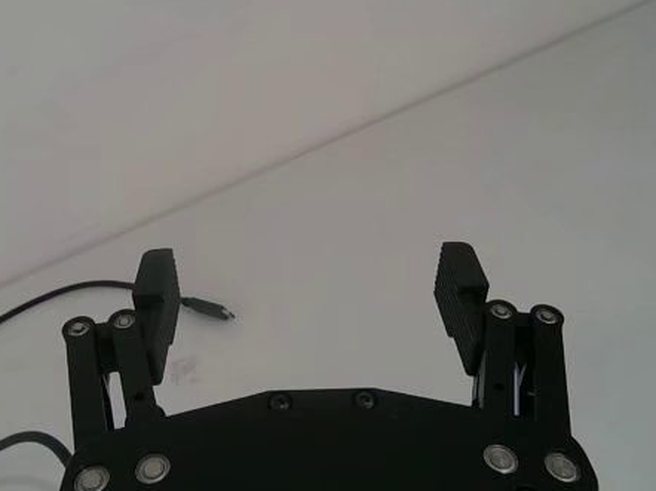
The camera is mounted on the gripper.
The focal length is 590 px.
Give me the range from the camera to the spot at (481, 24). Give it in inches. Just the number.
25.0
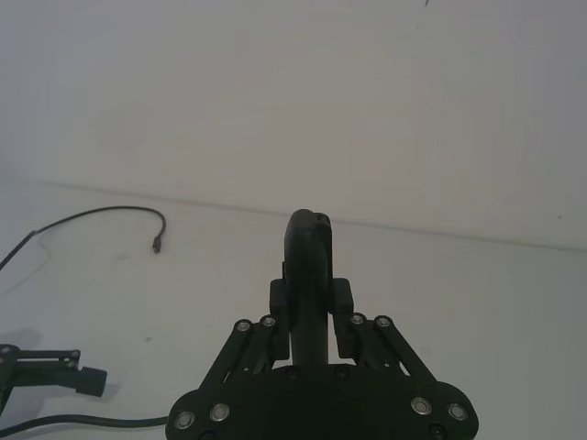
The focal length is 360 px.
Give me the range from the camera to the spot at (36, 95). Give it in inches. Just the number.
24.7
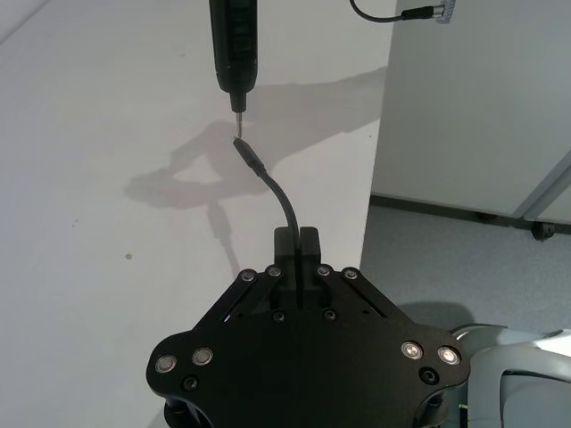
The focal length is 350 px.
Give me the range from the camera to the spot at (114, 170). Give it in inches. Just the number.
13.6
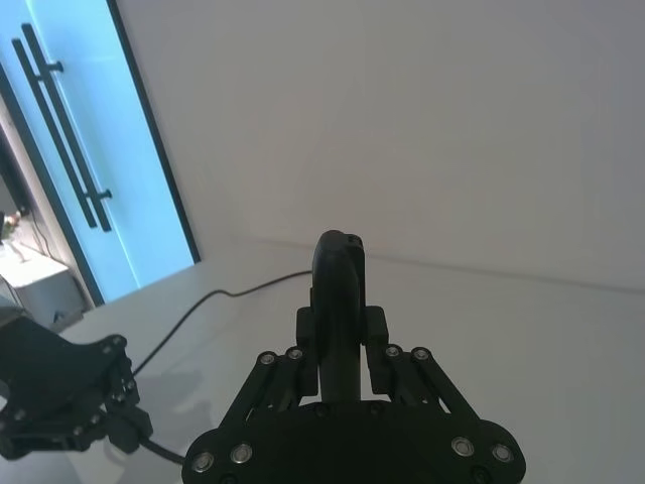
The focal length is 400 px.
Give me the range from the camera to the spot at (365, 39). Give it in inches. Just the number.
21.0
